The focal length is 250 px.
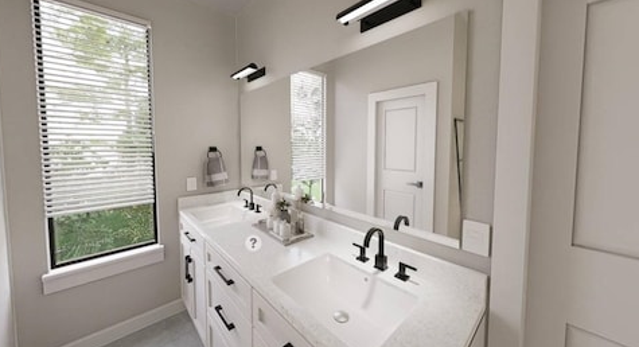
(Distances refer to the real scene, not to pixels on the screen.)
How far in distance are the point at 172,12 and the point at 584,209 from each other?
9.45 feet

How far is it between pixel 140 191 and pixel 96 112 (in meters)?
0.67

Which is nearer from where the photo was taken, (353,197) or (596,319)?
(596,319)

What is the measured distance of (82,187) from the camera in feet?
6.24

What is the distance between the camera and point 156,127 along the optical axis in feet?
6.96

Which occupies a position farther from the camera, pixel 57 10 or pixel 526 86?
pixel 57 10

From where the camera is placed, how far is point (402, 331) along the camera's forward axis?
844mm

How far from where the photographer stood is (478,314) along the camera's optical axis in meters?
0.92

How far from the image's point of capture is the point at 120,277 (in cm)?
212

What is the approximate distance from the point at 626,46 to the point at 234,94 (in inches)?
100

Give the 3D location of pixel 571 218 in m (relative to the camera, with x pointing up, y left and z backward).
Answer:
(-0.14, -0.82, -0.81)

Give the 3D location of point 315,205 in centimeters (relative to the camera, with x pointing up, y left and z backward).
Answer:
(-20, 2, -172)

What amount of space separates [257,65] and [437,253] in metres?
1.99

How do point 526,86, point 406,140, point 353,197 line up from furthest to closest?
1. point 353,197
2. point 406,140
3. point 526,86

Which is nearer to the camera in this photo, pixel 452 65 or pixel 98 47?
pixel 452 65

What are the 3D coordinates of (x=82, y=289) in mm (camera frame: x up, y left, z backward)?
(-828, 1714, -1982)

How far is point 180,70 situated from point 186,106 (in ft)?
1.03

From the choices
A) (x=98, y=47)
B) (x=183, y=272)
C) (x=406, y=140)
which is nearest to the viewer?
(x=406, y=140)

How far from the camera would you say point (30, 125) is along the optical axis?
1.67 m

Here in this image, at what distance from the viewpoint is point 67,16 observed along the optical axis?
1729mm

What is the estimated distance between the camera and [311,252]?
1423 mm

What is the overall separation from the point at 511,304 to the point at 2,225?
8.81 feet

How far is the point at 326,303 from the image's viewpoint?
1252 millimetres
